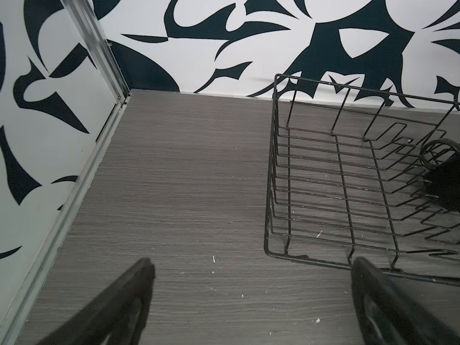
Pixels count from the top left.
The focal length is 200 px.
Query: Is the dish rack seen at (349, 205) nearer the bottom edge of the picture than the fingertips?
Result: no
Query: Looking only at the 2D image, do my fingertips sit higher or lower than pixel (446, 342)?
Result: higher
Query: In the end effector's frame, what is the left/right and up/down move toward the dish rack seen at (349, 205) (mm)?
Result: 198 mm to the right / 175 mm down
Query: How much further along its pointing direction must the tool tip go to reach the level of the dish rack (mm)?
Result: 252 mm
